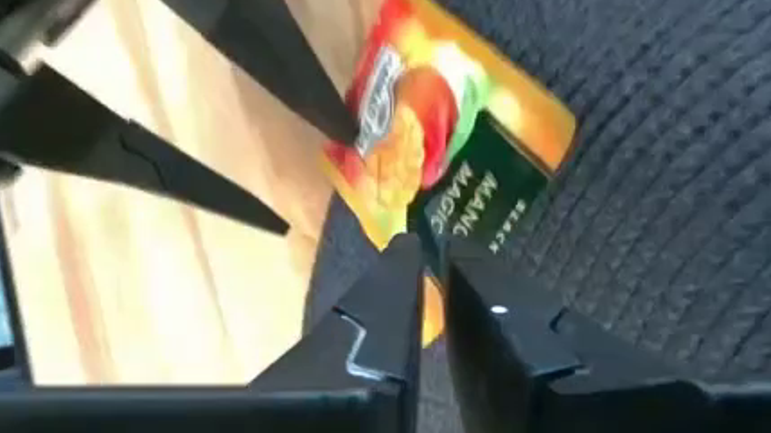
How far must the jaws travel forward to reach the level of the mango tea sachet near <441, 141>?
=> 4.6 cm in the pointing direction.
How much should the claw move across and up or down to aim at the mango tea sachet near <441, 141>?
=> Slide 0.4 cm to the right and 1.0 cm up.
